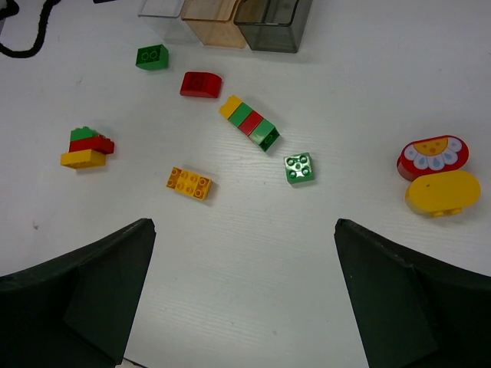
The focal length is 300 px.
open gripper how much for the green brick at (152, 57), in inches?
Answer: 1.5 in.
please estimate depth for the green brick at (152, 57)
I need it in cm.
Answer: 48.5 cm.
